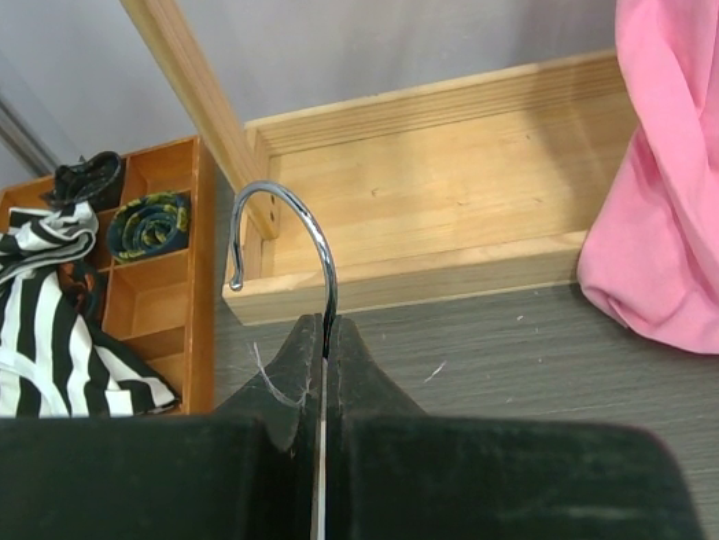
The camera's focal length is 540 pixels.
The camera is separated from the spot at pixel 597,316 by 45.1cm.
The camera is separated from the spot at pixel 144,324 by 52.9cm.
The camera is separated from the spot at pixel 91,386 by 42.2cm.
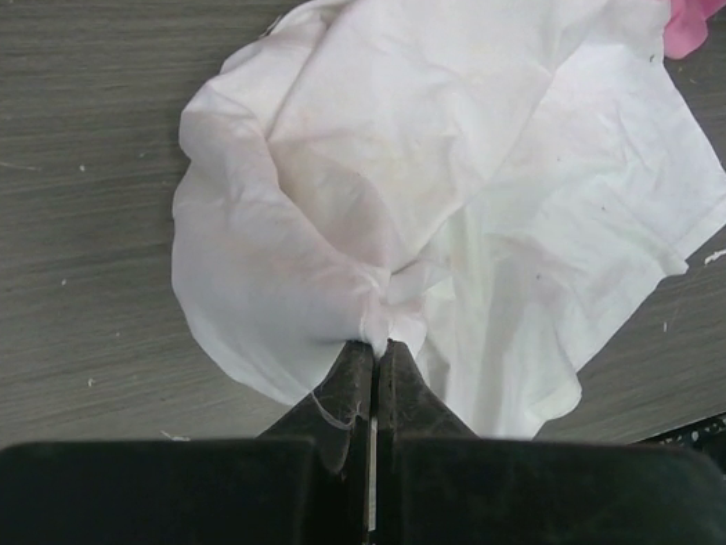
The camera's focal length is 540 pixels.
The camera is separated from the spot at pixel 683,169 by 49.5cm.
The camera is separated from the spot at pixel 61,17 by 34.8cm.
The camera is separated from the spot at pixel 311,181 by 33.1cm.
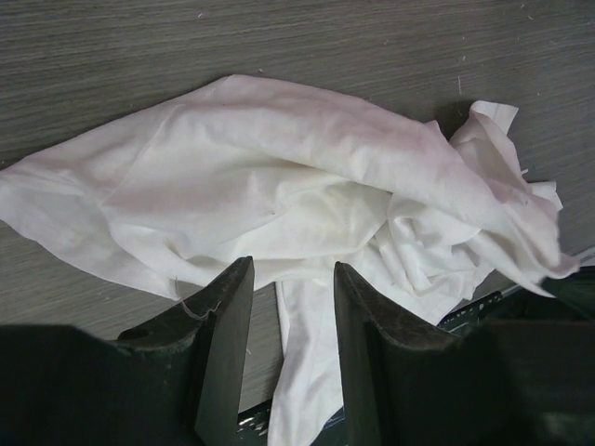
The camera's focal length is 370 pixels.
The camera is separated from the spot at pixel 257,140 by 23.7cm.
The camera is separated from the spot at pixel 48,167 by 21.1cm.
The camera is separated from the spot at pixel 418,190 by 24.9cm.
